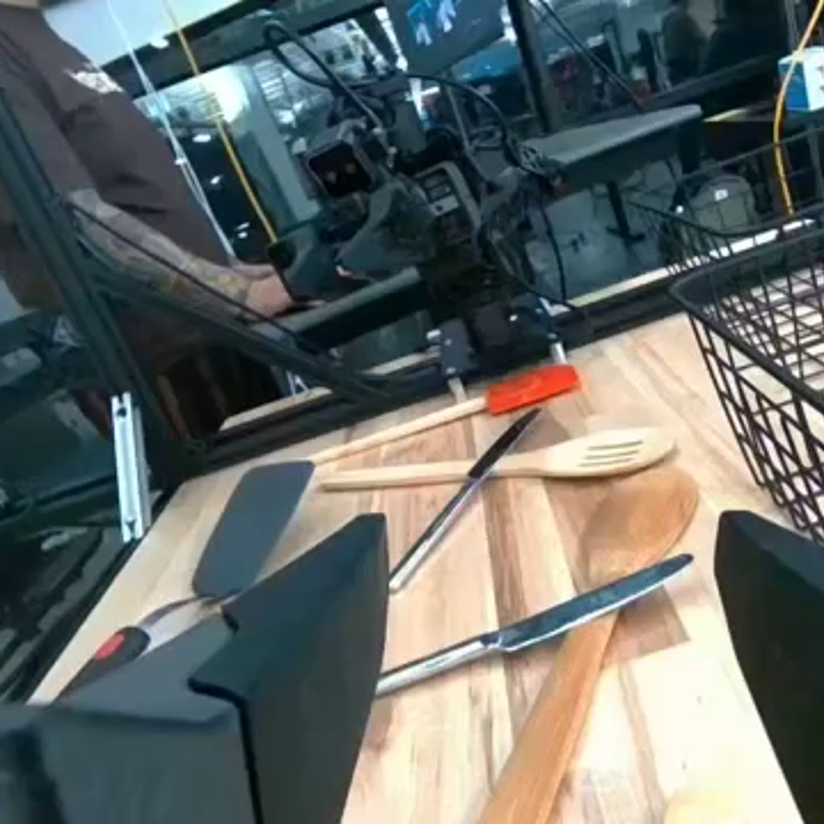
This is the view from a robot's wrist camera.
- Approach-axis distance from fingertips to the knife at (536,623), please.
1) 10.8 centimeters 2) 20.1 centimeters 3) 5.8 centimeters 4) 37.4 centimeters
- 2
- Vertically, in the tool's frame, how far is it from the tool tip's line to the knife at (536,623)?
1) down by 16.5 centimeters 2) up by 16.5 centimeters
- 1
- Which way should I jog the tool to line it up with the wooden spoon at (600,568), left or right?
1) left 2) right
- 2
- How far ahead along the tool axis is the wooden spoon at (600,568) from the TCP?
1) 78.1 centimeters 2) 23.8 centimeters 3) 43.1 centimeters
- 2
